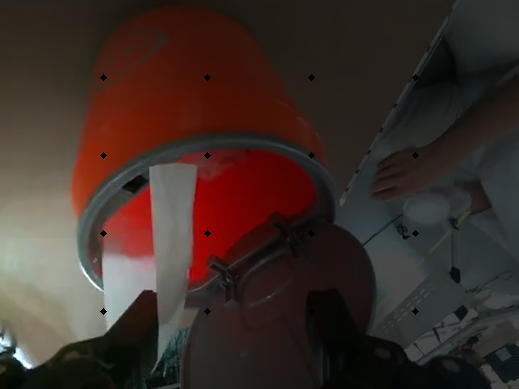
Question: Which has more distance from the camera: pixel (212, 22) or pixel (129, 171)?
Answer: pixel (212, 22)

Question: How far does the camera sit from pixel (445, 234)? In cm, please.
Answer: ~241.8 centimeters

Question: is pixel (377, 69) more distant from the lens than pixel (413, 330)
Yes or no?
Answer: no

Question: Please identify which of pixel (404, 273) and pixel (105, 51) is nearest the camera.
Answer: pixel (105, 51)

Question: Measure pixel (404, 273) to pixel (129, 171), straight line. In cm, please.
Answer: ~293.2 centimeters

